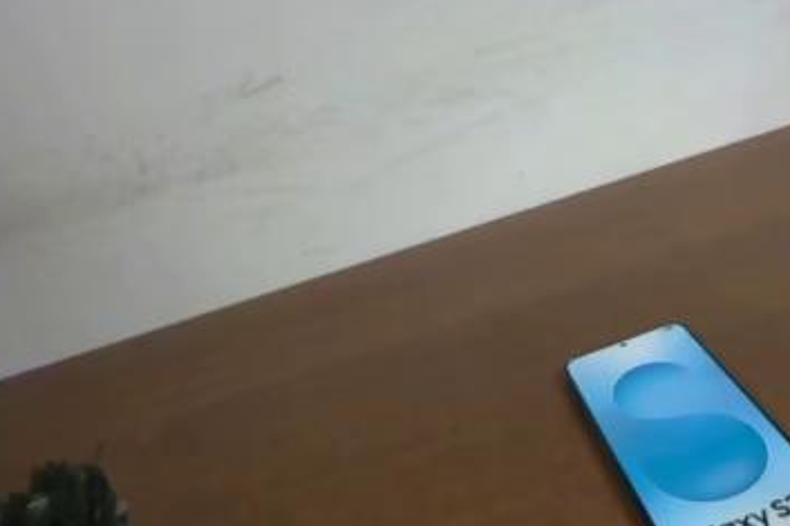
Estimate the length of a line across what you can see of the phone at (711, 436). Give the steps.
True span ≈ 7.5 cm
Endpoints: (629, 483), (762, 409)
Span in the image = √((762 - 629)² + (483 - 409)²) = 152 px
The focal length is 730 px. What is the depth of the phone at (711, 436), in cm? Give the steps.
Distance from the camera = focal length · true span / span in the image = 730 · 7.5 / 152 = 36.0 cm
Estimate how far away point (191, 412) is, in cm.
49.9
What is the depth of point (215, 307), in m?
0.640
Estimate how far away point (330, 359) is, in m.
0.514
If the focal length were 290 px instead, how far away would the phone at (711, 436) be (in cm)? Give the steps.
Distance from the camera = focal length · true span / span in the image = 290 · 7.5 / 152 = 14.3 cm
